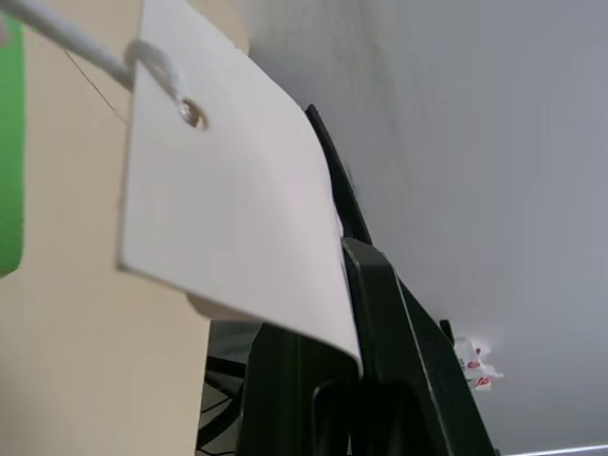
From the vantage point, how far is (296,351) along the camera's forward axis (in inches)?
2.46

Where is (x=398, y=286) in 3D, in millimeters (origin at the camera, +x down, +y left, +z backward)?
(10, -16, -71)

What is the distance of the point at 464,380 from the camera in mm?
62

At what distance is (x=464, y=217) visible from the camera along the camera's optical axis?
86.1 cm

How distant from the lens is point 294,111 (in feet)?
0.301

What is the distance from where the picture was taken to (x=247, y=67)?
0.085 metres

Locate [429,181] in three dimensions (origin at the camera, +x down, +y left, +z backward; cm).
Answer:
(-9.1, -24.7, -82.5)

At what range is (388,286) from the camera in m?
0.071

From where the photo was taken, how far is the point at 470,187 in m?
0.829

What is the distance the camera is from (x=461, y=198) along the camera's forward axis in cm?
83.9

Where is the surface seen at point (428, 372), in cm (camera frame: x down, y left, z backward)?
(2.1, -1.8, -6.0)

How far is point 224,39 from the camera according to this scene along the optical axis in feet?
0.273

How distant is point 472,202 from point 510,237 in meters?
0.128
